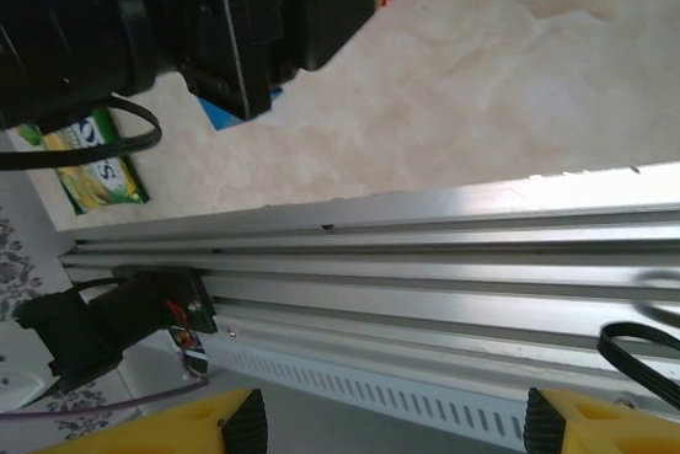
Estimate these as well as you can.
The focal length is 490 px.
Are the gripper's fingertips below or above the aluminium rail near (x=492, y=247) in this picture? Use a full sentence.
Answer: The gripper's fingertips appear below the aluminium rail near (x=492, y=247) in the picture.
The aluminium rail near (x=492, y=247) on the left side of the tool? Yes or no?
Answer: no
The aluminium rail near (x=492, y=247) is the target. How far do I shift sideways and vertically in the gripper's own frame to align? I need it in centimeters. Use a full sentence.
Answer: Aligning the claw with the aluminium rail near (x=492, y=247) in the end effector's frame takes 5.3 cm right and 5.0 cm down.
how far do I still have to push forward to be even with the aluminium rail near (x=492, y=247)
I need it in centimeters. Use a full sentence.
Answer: Projected onto the approach axis, the distance from the fingertips to the aluminium rail near (x=492, y=247) comes to 16.1 cm.
